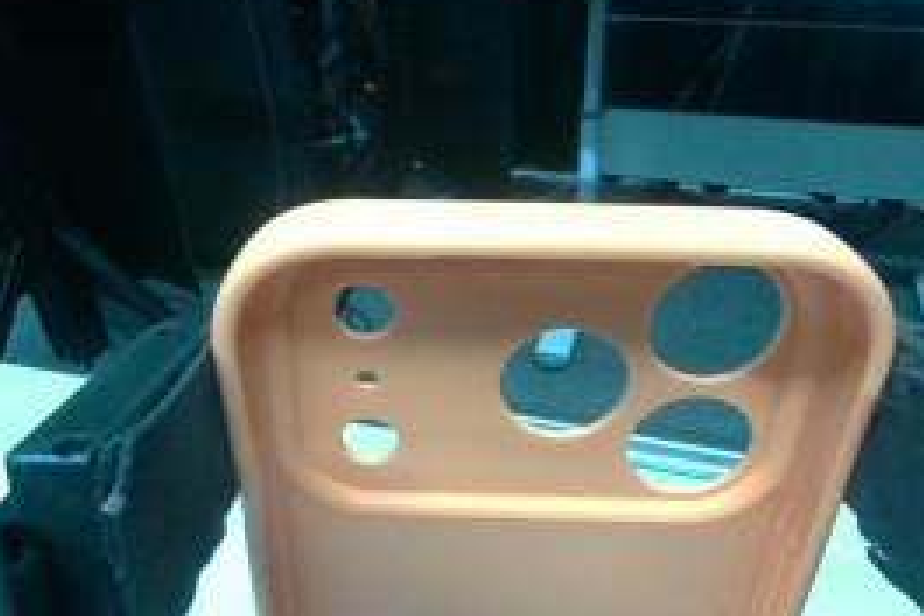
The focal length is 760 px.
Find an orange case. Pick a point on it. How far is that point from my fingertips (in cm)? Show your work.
Where the fingertips would meet: at (517, 354), depth ~ 11.2 cm
Orange case: at (505, 589), depth ~ 10.1 cm
Ahead = object depth - fingertip depth = 10.1 - 11.2 = -1.1 cm
Right of the fingertips ~ -0.2 cm
Down from the fingertips ~ 3.1 cm
Straight-line distance = sqrt(ahead**2 + right**2 + down**2) = sqrt((-1.1)**2 + (-0.2)**2 + 3.1**2) = 3.3 cm
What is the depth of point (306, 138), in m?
1.520
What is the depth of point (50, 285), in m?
1.465
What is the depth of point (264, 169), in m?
1.442
